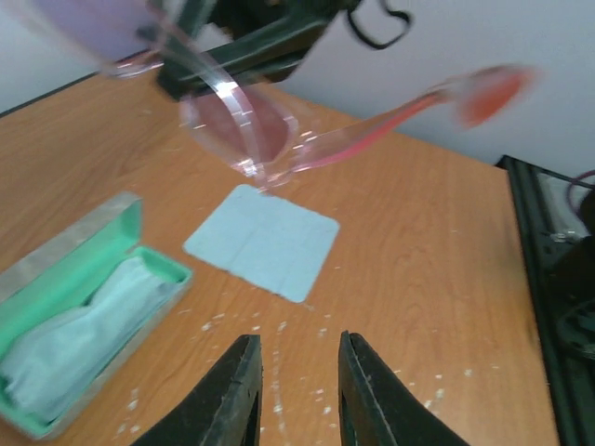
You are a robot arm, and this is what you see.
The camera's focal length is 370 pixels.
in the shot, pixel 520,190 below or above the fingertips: Above.
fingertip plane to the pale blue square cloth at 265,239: 29.3cm.
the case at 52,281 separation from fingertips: 24.0cm.
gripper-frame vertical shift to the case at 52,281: 7.4cm down.
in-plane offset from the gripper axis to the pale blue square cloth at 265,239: 3.7cm left; 11.5cm down.
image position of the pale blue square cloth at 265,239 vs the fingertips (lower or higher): Higher.
